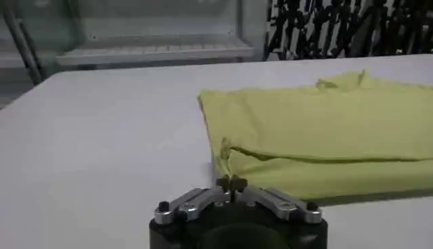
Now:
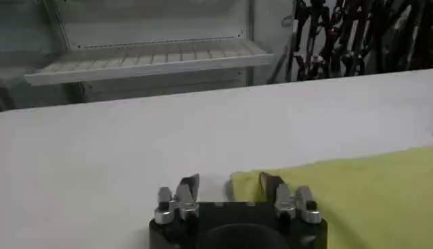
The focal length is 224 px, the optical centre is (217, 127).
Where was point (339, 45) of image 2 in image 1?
[312, 44]
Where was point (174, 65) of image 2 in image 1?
[175, 54]
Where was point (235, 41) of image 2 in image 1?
[225, 37]
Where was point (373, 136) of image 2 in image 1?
[290, 87]
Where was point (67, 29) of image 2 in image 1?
[85, 22]
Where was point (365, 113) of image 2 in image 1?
[292, 77]
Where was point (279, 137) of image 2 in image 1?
[235, 86]
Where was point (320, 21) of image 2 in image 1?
[295, 23]
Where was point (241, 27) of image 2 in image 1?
[231, 27]
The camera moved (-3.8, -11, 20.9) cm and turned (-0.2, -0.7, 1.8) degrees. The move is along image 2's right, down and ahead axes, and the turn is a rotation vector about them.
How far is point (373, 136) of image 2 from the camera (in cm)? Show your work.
In image 1: (290, 87)
Lens distortion: small
Corrected for the turn = (290, 87) rotated by (0.2, 0.7, -1.8) degrees = (292, 84)
Shift in x = 292 − 373 = -81 px
Pixels from centre = 292 − 217 = 75 px
Depth = (focal length × move right − pixels from centre × move ahead) / shift = (224 × (-3.8) − 75 × 20.9) / (-81) = (-851.2 − 1567.5) / (-81) = -2418.7 / (-81) = 29.9 cm
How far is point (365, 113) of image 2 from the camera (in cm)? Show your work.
In image 1: (292, 77)
Lens distortion: small
Corrected for the turn = (292, 77) rotated by (0.2, 0.7, -1.8) degrees = (293, 74)
Shift in x = 293 − 365 = -72 px
Pixels from centre = 293 − 217 = 76 px
Depth = (focal length × move right − pixels from centre × move ahead) / shift = (224 × (-3.8) − 76 × 20.9) / (-72) = (-851.2 − 1588.4) / (-72) = -2439.6 / (-72) = 33.9 cm
